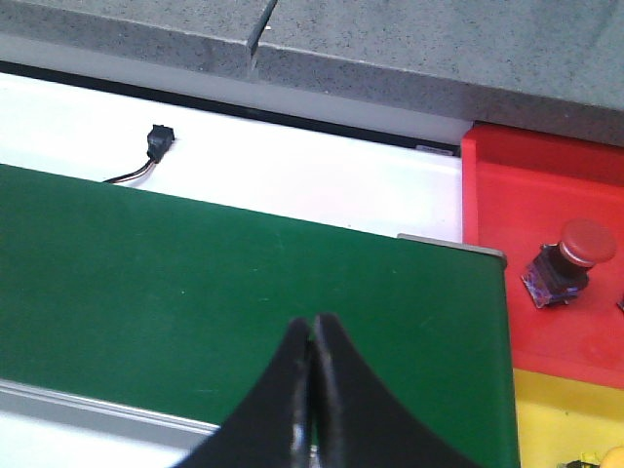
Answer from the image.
how much do we shift the wrist sideways to center the fingers on the yellow tray located at <556, 420> 0.171 meters to the right
How far should I advance the hand so its fingertips are level with the yellow tray located at <556, 420>? 0.167 meters
What's the approach-axis offset to the red tray located at <546, 195> from the fingertips? 0.349 meters
How far ahead, along the approach direction, is the red button located at <565, 257> from the gripper fingers? 0.220 meters
Need the left-right offset of the red tray located at <546, 195> wrt the fingertips. 0.231 meters to the right
In this wrist-cam shot, is the red button located at <565, 257> right of the fingers? Yes
